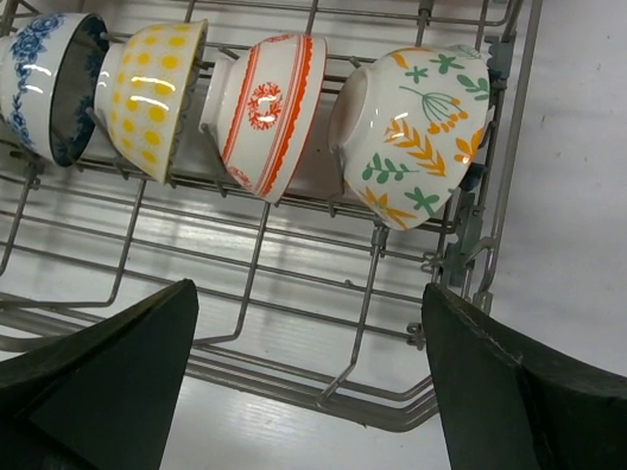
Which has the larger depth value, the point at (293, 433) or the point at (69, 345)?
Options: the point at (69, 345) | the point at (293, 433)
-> the point at (293, 433)
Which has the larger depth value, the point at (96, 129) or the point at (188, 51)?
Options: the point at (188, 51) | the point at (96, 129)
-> the point at (96, 129)
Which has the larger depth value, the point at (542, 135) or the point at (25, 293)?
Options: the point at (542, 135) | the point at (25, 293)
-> the point at (25, 293)
